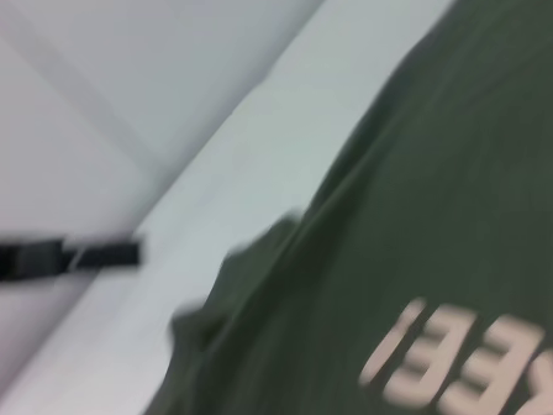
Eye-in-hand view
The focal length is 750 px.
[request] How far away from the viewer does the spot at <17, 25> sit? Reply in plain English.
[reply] Roughly 76.9 cm.
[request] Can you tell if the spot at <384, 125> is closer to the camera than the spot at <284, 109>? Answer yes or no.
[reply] Yes.
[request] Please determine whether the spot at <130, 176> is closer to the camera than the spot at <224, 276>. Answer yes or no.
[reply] No.
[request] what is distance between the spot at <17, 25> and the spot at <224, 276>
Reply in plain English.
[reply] Best guess: 36.3 cm.
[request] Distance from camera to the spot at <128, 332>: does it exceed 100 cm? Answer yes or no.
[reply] No.
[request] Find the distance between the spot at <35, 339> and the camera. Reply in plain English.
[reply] Approximately 82.9 cm.
